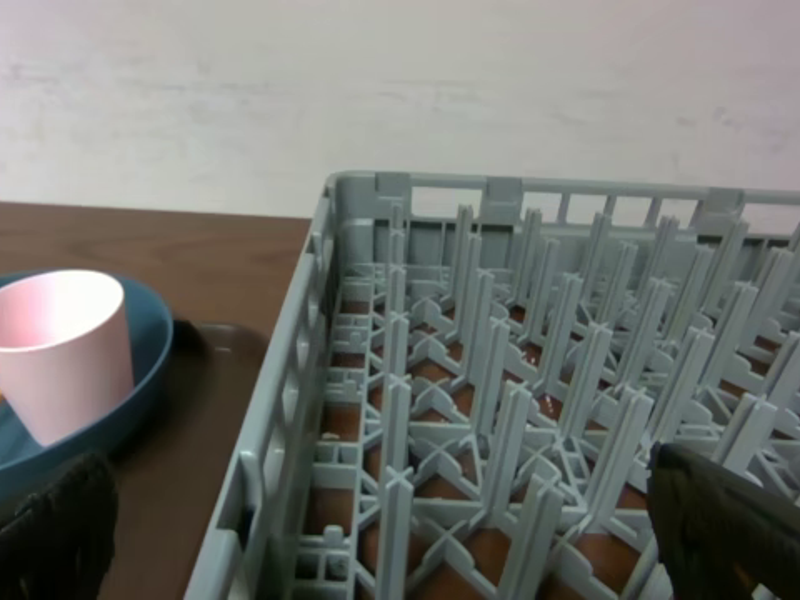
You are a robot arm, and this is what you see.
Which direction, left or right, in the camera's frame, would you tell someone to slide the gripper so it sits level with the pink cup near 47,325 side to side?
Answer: left
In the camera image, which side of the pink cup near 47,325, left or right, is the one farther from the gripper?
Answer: left
